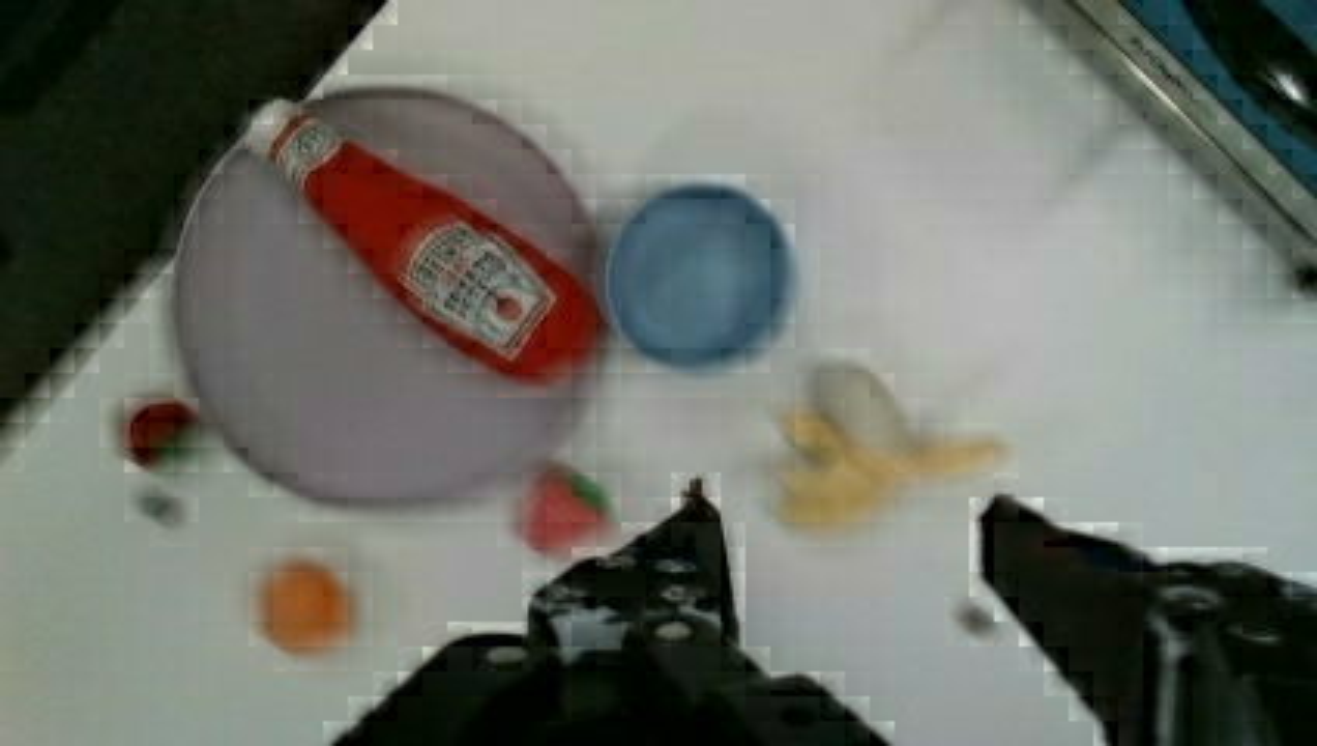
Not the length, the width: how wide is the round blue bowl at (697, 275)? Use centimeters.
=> 10.7 cm.
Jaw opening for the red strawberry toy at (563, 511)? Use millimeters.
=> 51 mm.
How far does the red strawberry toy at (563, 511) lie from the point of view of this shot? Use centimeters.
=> 55.0 cm.
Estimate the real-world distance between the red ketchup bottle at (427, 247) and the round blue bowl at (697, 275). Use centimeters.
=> 15.4 cm.
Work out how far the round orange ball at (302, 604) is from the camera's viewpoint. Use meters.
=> 0.550 m.
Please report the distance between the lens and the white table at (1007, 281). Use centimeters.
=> 57.4 cm.
